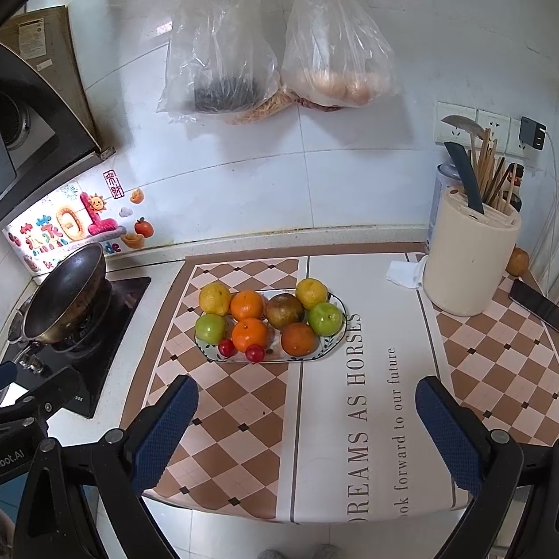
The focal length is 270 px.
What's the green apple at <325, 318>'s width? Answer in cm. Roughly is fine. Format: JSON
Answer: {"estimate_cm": 5}
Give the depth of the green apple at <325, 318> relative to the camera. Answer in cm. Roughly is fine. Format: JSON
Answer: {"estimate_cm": 43}
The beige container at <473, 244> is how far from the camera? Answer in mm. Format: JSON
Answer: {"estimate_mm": 359}
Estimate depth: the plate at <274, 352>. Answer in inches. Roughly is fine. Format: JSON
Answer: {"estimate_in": 18}
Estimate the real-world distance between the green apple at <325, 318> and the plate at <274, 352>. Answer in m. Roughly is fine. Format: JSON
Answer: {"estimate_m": 0.11}
